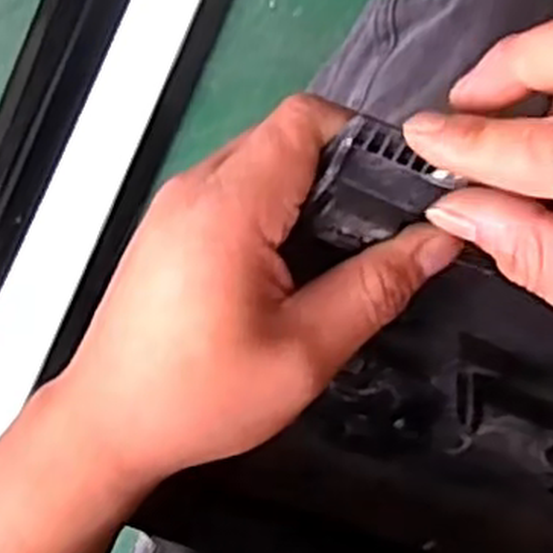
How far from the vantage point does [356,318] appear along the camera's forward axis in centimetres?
30.6

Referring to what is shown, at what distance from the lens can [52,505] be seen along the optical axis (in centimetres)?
30.3

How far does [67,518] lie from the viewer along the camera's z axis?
11.97 inches

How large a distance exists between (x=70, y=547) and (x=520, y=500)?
0.207 m

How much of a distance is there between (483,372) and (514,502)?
0.283 ft

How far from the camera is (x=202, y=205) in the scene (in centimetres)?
29.2

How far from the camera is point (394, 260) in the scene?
31.3 cm

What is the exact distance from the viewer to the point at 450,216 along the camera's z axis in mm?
303

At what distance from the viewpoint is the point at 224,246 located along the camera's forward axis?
11.33 inches

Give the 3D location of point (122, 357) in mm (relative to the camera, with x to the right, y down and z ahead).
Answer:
(-49, 26, 298)

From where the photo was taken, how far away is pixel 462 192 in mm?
299

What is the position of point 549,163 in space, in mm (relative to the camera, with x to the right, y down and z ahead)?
(73, -31, 262)

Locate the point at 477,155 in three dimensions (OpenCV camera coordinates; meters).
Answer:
(0.057, -0.035, 0.277)

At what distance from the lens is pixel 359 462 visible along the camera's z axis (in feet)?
1.379
